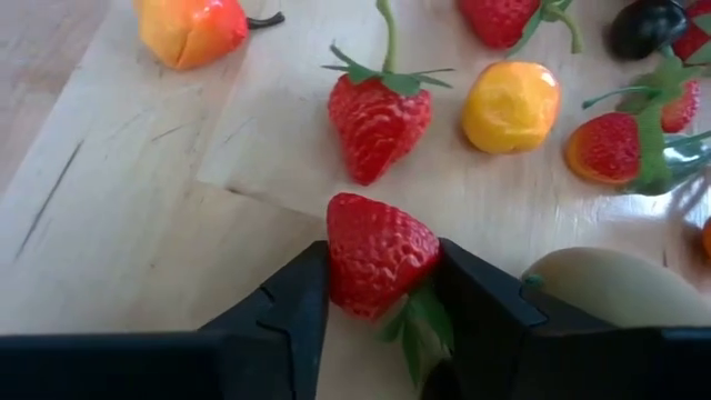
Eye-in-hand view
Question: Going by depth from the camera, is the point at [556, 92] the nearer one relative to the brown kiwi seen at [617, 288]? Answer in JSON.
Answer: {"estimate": false}

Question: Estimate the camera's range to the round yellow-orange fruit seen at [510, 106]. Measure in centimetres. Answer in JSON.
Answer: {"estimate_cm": 11.4}

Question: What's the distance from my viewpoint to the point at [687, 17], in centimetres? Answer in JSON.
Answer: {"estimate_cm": 14.9}

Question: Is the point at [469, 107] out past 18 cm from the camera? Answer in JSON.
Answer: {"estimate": false}

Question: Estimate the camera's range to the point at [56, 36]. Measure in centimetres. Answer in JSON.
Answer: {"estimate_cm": 11.3}

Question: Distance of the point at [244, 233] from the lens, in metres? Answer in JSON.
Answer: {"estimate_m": 0.110}

